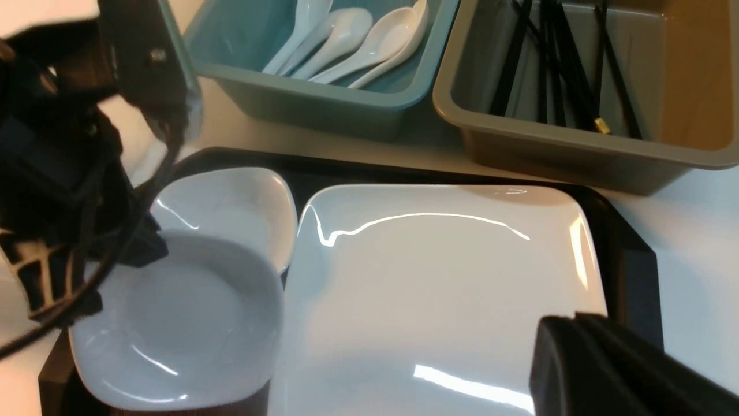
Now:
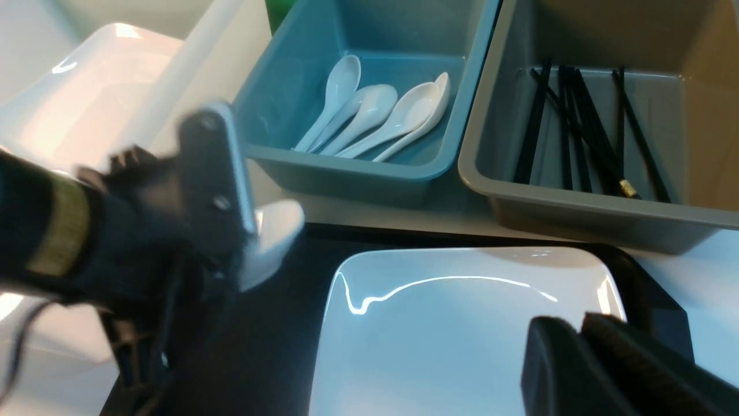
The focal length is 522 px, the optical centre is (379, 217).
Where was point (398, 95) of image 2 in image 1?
[373, 19]
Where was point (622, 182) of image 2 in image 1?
[597, 121]
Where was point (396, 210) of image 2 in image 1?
[369, 143]
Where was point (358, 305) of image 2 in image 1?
[326, 237]
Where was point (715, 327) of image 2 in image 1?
[679, 266]
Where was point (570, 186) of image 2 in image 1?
[545, 122]
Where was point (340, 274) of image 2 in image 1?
[311, 206]
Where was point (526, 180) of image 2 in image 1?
[502, 113]
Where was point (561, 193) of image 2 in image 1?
[537, 127]
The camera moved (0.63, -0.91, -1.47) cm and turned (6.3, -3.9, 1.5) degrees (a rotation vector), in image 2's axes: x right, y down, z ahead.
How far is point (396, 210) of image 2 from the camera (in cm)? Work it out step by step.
In image 1: (369, 143)
Lens distortion: small
Corrected for the turn = (369, 143) rotated by (-6.3, 3.9, -1.5) degrees = (403, 201)
Parallax in y = 201 - 210 = -9 px, too small to triangulate
Depth by eye ~ 52.4 cm
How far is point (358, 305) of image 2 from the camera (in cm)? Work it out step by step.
In image 1: (326, 237)
Lens distortion: small
Corrected for the turn = (326, 237) rotated by (-6.3, 3.9, -1.5) degrees = (363, 296)
Parallax in y = 296 - 305 = -9 px, too small to triangulate
Depth by eye ~ 45.0 cm
